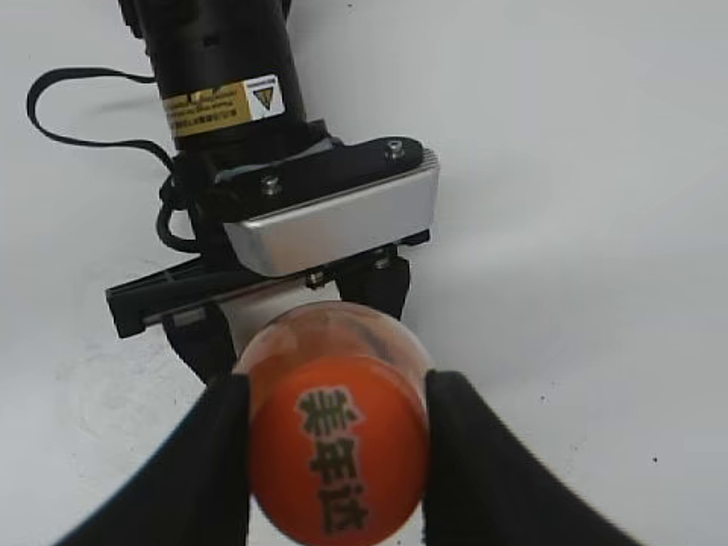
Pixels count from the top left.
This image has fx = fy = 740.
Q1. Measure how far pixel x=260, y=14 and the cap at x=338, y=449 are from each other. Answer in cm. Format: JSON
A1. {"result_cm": 21.9}

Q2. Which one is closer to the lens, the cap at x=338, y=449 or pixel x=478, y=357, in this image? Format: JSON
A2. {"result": "cap at x=338, y=449"}

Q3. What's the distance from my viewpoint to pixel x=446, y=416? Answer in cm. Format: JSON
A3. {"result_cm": 10.1}

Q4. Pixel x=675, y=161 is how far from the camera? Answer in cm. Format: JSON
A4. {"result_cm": 41.1}

